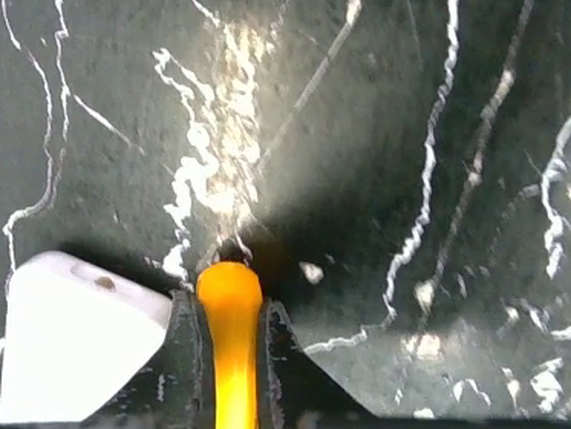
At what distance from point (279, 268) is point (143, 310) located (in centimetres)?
3.6

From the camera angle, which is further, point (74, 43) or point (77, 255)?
point (77, 255)

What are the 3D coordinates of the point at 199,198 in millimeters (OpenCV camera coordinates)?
(-21, -4, 148)

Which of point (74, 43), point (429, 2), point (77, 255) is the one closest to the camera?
point (429, 2)

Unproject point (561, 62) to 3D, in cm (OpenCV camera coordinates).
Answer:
(5.2, -2.9, 11.7)

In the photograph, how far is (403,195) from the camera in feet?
0.44

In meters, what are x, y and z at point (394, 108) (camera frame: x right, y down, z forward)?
(0.023, -0.022, 0.128)

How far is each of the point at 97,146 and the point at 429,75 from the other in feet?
0.27

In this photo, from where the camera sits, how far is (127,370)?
0.493ft

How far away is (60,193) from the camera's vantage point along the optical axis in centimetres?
15.8

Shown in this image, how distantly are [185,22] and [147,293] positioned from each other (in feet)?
0.22

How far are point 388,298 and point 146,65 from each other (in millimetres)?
79

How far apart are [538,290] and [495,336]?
0.049 ft

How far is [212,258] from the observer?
0.501 ft

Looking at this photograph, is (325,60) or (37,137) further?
(37,137)

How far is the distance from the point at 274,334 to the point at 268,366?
0.01 metres

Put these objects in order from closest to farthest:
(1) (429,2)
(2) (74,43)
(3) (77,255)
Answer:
(1) (429,2) → (2) (74,43) → (3) (77,255)

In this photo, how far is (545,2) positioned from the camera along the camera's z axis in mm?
114

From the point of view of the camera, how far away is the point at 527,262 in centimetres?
13.2

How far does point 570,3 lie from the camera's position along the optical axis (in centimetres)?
11.3

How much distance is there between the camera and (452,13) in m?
0.12

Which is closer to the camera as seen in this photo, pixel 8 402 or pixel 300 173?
pixel 300 173

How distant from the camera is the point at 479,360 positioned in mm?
143
